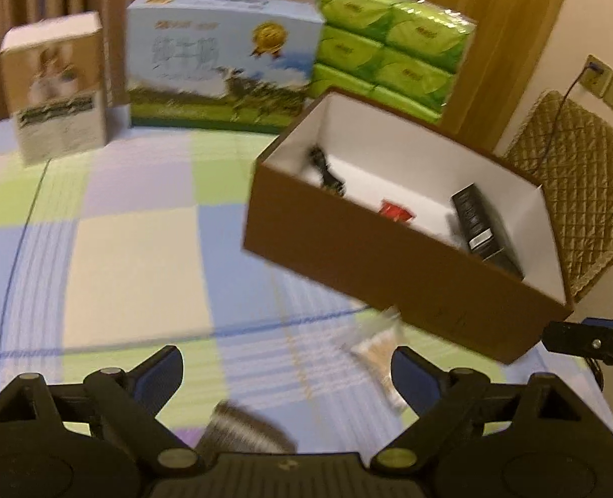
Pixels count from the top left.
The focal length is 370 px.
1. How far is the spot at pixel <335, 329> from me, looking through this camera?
36.8 cm.
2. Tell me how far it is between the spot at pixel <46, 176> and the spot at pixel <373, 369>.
47.3 cm.
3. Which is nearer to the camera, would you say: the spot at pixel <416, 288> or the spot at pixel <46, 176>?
The spot at pixel <416, 288>.
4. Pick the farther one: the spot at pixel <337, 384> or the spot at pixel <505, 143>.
The spot at pixel <505, 143>.
